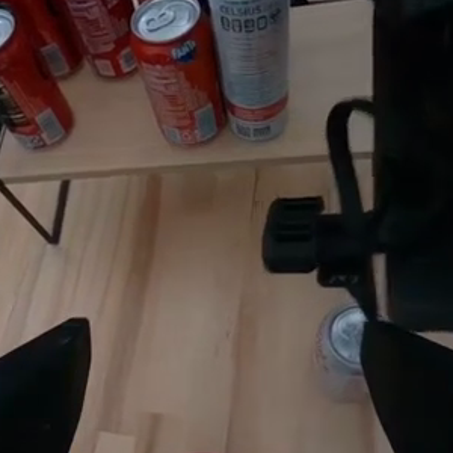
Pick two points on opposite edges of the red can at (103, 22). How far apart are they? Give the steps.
True size ≈ 5.6 cm
Edges: (78, 34), (132, 10)
Size in pixels = √((132 - 78)² + (34 - 10)²) = 59 px
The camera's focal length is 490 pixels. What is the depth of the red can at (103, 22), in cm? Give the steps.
Depth = focal length · true size / size in pixels = 490 · 5.6 / 59 = 46.5 cm
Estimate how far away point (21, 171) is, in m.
0.49
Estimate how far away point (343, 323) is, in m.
0.39
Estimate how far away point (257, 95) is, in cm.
40.3
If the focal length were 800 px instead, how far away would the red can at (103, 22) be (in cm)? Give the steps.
Depth = focal length · true size / size in pixels = 800 · 5.6 / 59 = 75.9 cm
